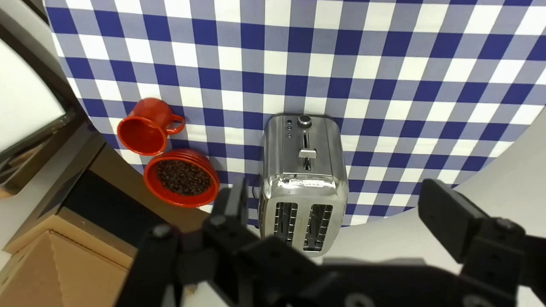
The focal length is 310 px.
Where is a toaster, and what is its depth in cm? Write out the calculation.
Position in the image: (304, 175)
Edges: (261, 182), (348, 188)
Span in pixels = √((348 - 261)² + (188 - 182)²) = 87 px
Real span ≈ 14.2 cm
Depth = focal length × real span / span in pixels = 310 × 14.2 / 87 = 50.6 cm
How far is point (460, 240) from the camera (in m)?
0.129
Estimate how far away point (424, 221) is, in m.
0.155
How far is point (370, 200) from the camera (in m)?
0.766
